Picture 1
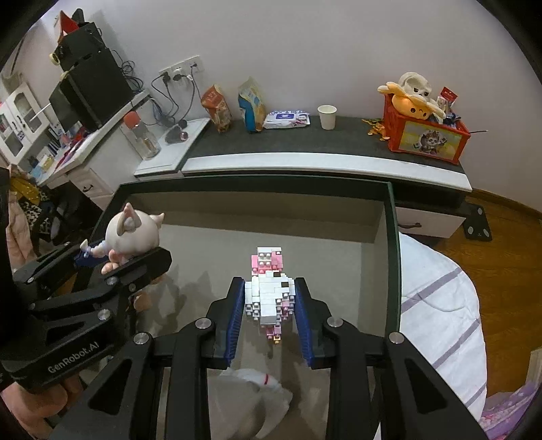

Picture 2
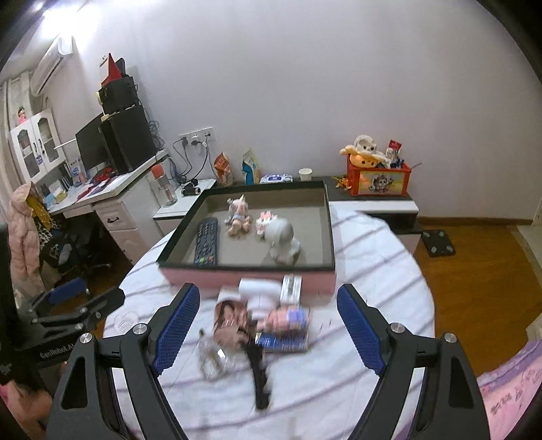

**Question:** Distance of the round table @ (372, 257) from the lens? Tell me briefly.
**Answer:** About 31.6 cm.

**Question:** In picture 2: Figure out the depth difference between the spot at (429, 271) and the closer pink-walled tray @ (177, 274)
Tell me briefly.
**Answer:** Looks like 66.9 cm.

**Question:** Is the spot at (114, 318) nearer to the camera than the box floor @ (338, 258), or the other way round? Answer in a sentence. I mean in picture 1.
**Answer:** The spot at (114, 318) is in front.

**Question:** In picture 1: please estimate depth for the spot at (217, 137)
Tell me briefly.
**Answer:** Around 87.4 cm.

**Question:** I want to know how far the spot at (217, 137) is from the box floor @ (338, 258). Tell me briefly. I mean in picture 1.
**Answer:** Looks like 89.3 cm.

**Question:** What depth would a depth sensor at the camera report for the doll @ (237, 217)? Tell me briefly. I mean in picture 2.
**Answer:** 40.6 cm from the camera.

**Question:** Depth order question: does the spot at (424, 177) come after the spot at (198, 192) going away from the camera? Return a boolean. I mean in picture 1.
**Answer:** true

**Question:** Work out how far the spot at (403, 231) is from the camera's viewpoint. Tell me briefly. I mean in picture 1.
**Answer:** Maybe 77.3 cm.

